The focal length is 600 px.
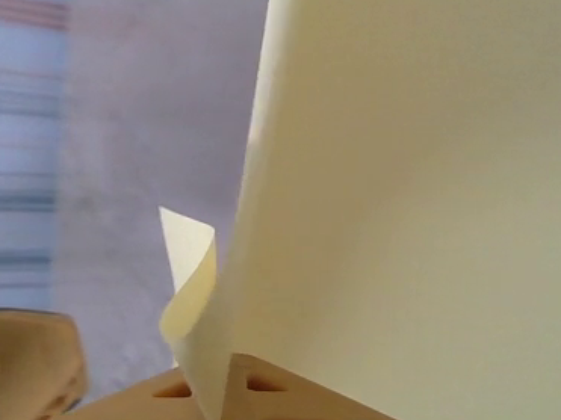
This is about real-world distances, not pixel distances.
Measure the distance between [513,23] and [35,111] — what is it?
1.941 feet

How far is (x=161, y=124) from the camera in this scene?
433 mm

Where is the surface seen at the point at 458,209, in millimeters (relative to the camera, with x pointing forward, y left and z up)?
(199, -57, 1)

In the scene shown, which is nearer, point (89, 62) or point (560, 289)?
point (560, 289)

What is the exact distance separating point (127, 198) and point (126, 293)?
78 millimetres

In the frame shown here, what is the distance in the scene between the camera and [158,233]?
1.433 feet

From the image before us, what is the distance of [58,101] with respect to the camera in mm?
663

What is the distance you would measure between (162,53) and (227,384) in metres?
0.387

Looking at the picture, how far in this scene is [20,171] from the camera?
26.12 inches

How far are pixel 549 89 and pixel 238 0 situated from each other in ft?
0.687

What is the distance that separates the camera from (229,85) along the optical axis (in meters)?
0.357

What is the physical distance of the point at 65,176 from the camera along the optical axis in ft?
2.070

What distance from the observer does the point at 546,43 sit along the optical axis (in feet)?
0.620

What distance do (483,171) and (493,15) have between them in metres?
0.049

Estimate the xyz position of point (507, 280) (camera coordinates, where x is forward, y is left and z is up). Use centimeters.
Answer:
(19.8, -7.1, -2.2)

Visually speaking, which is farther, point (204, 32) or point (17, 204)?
point (17, 204)

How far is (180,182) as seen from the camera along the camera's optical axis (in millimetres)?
407

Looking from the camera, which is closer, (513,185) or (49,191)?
(513,185)

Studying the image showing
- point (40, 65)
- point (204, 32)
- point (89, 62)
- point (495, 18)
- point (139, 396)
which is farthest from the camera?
point (40, 65)

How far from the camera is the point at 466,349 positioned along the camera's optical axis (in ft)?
0.657

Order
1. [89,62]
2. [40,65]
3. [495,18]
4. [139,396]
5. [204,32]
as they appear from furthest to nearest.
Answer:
1. [40,65]
2. [89,62]
3. [204,32]
4. [495,18]
5. [139,396]

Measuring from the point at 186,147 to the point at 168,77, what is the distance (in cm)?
6.1

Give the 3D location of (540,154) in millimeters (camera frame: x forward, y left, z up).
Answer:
(193, -80, 17)
